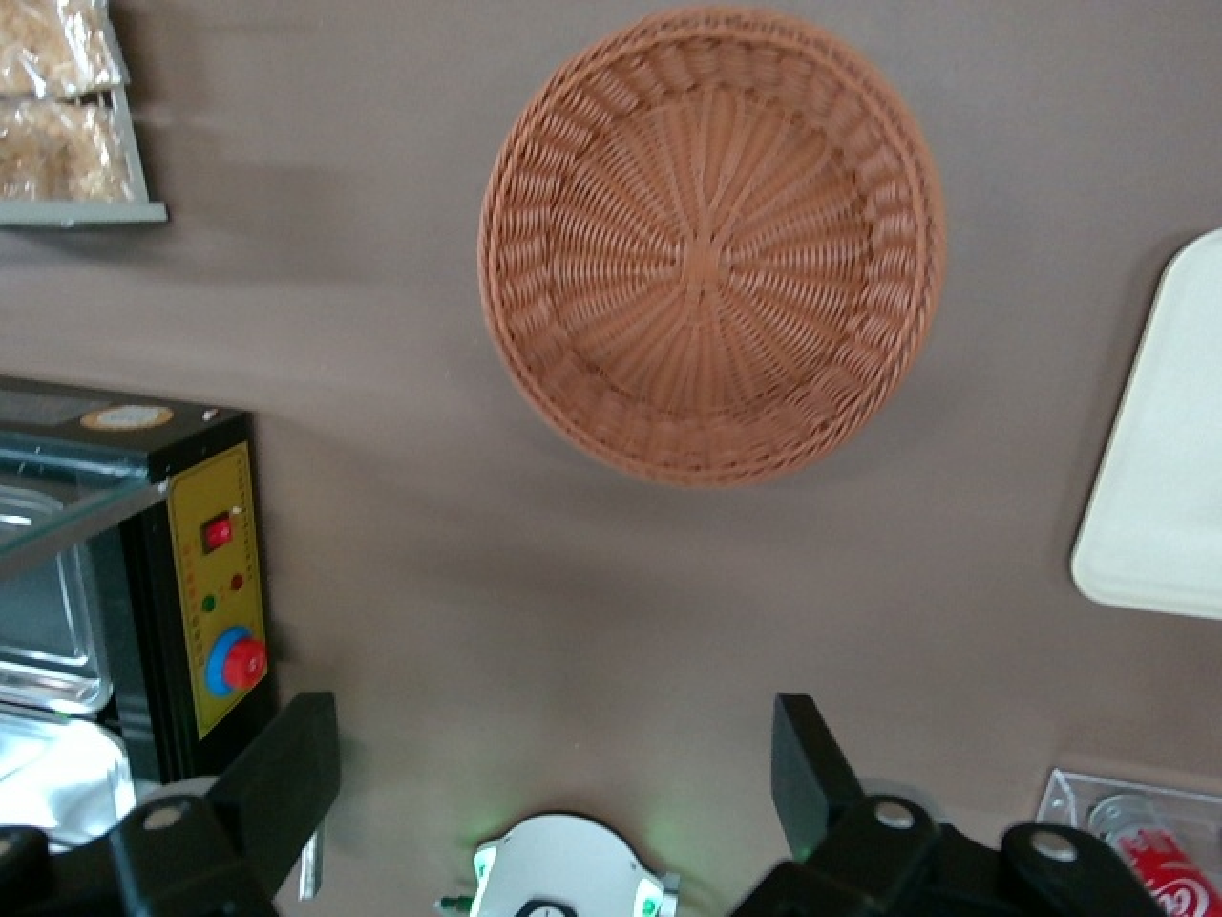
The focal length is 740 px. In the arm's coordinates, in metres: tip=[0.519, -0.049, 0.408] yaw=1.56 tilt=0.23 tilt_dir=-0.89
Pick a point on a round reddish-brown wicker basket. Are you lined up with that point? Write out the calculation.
Round reddish-brown wicker basket: at (715, 237)
Where the gripper would land: (691, 373)
Error right in the picture ≈ 0.015 m
Error up in the picture ≈ 0.094 m
Picture right, in the arm's axes = (cos(yaw), sin(yaw)) = (cos(1.56), sin(1.56)) = (0.011, 1.000)
Picture up, in the arm's axes = (-sin(yaw), cos(yaw)) = (-1.000, 0.011)
Move = error right × picture right + error up × picture up = 0.015 × (0.011, 1.000) + 0.094 × (-1.000, 0.011) = (-0.094, 0.016) m
Target = tip + move = (0.519, -0.049) + (-0.094, 0.016) = (0.425, -0.033) m
Distance to move = √((-0.094)² + 0.016²) = 0.095 m
Lined up (within 0.02 m)? 0.095 ≥ 0.02, so no
